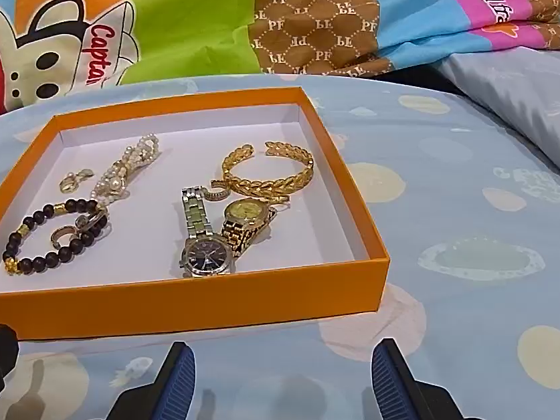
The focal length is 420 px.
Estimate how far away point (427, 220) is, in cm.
22.9
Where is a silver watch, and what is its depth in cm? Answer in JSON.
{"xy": [204, 242], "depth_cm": 19.9}
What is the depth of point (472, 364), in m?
0.156
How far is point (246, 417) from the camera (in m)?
0.142
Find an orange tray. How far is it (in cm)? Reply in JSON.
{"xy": [160, 312], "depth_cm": 16.1}
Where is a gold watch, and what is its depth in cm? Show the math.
Pixel: (247, 219)
Opposite edges: (225, 207), (258, 235)
Apparent size = sqrt((258 - 225)**2 + (235 - 207)**2) = 43 px
Physical size ~ 2.2 cm
Depth = focal length * physical size / apparent size = 420 * 2.2 / 43 = 21.5 cm
